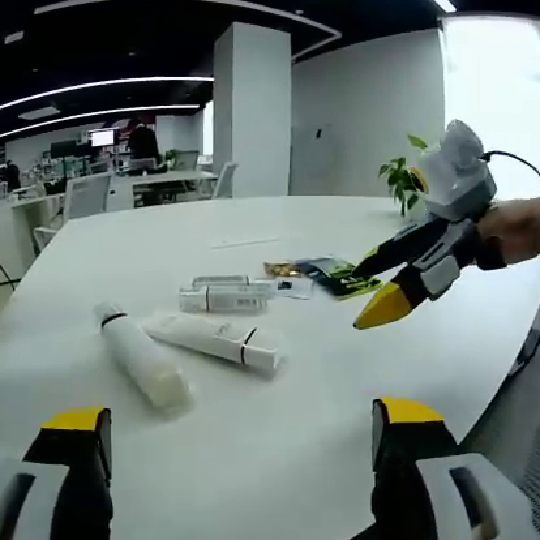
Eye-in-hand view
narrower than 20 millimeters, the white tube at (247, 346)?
No.
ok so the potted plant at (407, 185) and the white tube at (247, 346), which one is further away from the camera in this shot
potted plant
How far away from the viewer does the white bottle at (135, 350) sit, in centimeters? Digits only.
25.3
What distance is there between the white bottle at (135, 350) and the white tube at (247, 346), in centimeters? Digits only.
11.5
